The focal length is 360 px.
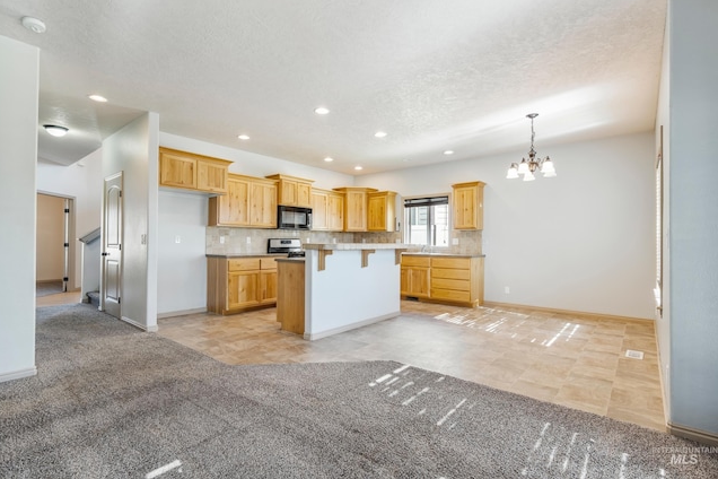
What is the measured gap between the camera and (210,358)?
3394 millimetres

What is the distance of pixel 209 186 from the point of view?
17.3 ft

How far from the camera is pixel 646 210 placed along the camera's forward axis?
5.06 meters

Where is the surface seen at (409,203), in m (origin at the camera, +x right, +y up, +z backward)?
(1.09, 0.77, -7.72)

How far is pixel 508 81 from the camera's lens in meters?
3.50

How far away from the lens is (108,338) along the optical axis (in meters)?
4.07

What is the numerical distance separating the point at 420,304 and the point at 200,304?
12.4 feet

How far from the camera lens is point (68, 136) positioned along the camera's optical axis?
540 centimetres

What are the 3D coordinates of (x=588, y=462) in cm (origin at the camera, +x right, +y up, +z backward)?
(117, -113, -181)

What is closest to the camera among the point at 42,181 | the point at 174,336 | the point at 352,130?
the point at 174,336

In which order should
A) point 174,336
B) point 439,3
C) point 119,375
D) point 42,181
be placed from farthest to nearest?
1. point 42,181
2. point 174,336
3. point 119,375
4. point 439,3

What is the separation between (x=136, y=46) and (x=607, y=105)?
15.9 feet

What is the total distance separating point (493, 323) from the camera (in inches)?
196

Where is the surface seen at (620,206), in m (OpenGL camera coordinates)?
(3.85, 0.49, -5.25)

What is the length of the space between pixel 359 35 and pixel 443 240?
16.5ft

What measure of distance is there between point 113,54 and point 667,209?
435 cm

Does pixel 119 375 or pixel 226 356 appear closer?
pixel 119 375

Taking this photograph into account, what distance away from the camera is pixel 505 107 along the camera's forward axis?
4.18 meters

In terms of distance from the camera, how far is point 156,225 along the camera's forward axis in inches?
175

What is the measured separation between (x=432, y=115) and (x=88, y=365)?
14.7ft

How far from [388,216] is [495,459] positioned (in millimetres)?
6043

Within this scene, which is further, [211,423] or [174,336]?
[174,336]

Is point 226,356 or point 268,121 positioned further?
point 268,121
